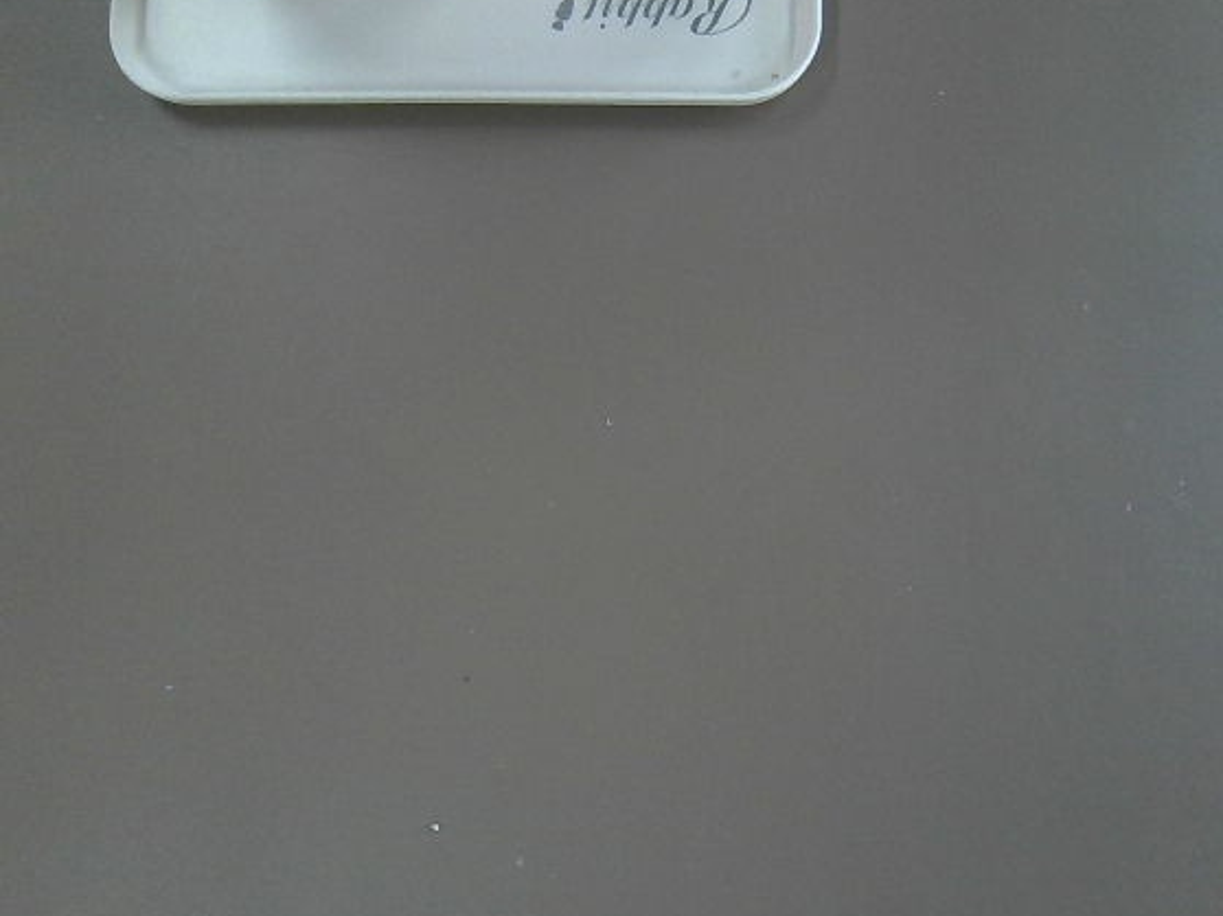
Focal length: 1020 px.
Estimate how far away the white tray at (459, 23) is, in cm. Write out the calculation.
True size ~ 30.8 cm
Edges: (110, 18), (823, 18)
Apparent size = 823 - 110 = 713 px
Depth = focal length * true size / apparent size = 1020 * 30.8 / 713 = 44.1 cm
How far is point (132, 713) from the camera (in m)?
0.422
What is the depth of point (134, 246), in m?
0.438
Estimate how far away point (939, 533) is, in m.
0.429
